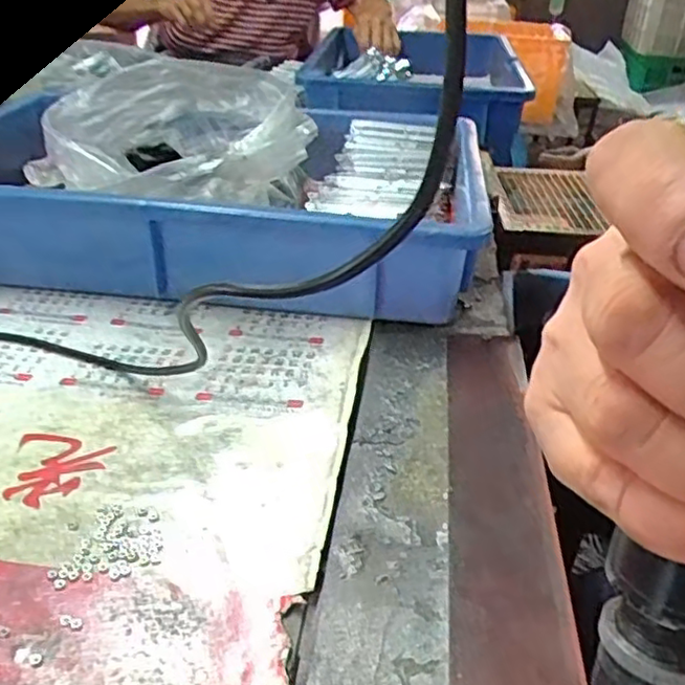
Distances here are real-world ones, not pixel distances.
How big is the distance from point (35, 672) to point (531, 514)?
8.54 inches

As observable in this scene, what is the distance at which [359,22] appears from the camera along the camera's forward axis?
115.3 cm

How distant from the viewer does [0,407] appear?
39.1 centimetres

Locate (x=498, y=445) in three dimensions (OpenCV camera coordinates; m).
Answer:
(0.082, 0.055, 0.374)

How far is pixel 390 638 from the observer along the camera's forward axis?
0.276 meters

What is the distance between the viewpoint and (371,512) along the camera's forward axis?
1.096 ft

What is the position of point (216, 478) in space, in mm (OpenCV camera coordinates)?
(-62, 66, 346)

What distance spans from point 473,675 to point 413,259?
9.87 inches

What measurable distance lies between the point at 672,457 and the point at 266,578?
19.7cm

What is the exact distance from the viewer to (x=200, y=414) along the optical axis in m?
0.393

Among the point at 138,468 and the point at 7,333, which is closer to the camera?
the point at 138,468

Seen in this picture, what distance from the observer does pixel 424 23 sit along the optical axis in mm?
2422

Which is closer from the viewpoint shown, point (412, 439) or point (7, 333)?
point (412, 439)

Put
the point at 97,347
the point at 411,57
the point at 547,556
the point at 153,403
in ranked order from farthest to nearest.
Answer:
the point at 411,57
the point at 97,347
the point at 153,403
the point at 547,556

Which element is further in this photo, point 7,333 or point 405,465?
point 7,333

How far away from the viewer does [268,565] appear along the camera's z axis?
0.302 metres

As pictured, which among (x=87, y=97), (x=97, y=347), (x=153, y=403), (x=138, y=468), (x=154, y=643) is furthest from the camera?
(x=87, y=97)

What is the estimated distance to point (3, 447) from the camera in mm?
362

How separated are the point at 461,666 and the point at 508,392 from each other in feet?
0.603

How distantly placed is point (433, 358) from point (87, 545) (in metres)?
0.232

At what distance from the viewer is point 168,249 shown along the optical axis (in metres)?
0.467

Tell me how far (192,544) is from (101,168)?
0.941 feet

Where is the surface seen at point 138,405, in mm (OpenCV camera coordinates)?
(-114, 36, 396)
